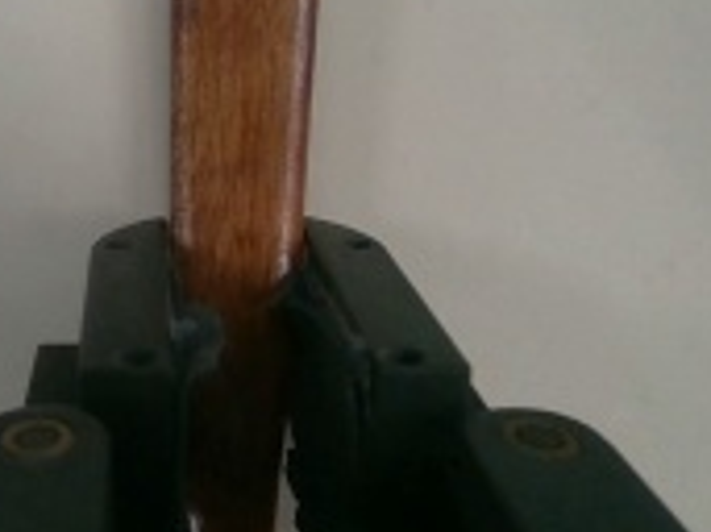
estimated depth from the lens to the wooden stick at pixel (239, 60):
8.5 centimetres.
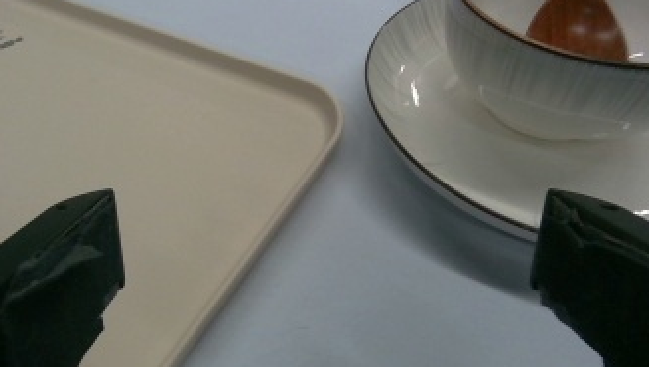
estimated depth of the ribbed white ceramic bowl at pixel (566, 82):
15.5 centimetres.
